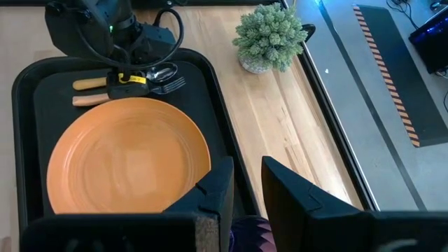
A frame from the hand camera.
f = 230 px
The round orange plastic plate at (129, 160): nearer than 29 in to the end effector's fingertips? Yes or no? Yes
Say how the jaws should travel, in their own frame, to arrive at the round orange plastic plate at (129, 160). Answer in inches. left: 7.3, then down: 5.6, then forward: 10.1
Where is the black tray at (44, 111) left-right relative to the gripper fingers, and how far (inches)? left: 13.1
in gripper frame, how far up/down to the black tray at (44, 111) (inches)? down: 2.3
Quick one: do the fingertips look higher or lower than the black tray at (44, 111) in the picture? Lower
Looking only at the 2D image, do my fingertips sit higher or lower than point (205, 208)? Higher
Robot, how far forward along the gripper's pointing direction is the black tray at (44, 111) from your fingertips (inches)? 11.0
